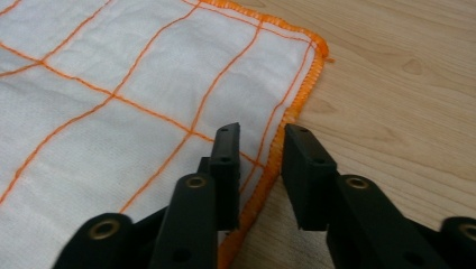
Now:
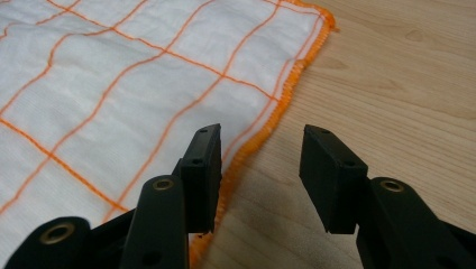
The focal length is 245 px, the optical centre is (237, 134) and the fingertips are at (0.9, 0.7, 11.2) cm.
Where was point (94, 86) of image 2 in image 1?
[2, 160]
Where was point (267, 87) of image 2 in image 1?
[249, 149]
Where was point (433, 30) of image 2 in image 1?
[433, 60]
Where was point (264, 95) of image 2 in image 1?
[245, 160]
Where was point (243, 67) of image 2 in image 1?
[216, 120]
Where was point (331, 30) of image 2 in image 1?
[325, 63]
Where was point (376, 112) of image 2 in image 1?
[373, 176]
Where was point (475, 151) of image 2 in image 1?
out of view
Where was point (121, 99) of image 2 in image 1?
[44, 179]
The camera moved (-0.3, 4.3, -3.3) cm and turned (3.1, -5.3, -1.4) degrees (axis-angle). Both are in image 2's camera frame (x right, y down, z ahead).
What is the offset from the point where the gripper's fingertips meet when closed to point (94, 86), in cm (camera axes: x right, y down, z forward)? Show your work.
In image 1: (2, 160)
Lens distortion: small
With the camera's turn undone = (2, 160) rotated by (-3.1, 5.3, 1.4) degrees = (40, 166)
Disparity in y = 166 - 86 = 80 px
Pixels from centre = 166 - 134 = 32 px
Depth = (focal length * move down - pixels from centre * move ahead) / disparity = (245 * 4.3 - 32 * (-3.3)) / 80 = (1053.5 - (-105.6)) / 80 = 1159.1 / 80 = 14.5 cm
Right of the camera = (x - centre x) * depth / focal length = (94 - 237) * 14.5 / 245 = -8.5 cm
Down from the camera = (y - centre y) * depth / focal length = (86 - 134) * 14.5 / 245 = -2.8 cm
From the fingertips = (right, down, depth) - fingertips = (-8.5, -2.8, 14.5) - (0.9, 0.7, 11.2) = (-9.4, -3.5, 3.3) cm
Between the fingers? no
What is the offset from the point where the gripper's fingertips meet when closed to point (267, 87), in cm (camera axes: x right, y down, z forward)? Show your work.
In image 1: (249, 149)
Lens distortion: small
With the camera's turn undone = (249, 149) rotated by (-3.1, 5.3, 1.4) degrees = (271, 163)
Disparity in y = 163 - 87 = 76 px
Pixels from centre = 163 - 134 = 29 px
Depth = (focal length * move down - pixels from centre * move ahead) / disparity = (245 * 4.3 - 29 * (-3.3)) / 76 = (1053.5 - (-95.7)) / 76 = 1149.2 / 76 = 15.1 cm
Right of the camera = (x - centre x) * depth / focal length = (267 - 237) * 15.1 / 245 = 1.8 cm
Down from the camera = (y - centre y) * depth / focal length = (87 - 134) * 15.1 / 245 = -2.9 cm
From the fingertips = (right, down, depth) - fingertips = (1.8, -2.9, 15.1) - (0.9, 0.7, 11.2) = (0.9, -3.6, 3.9) cm
Between the fingers? no
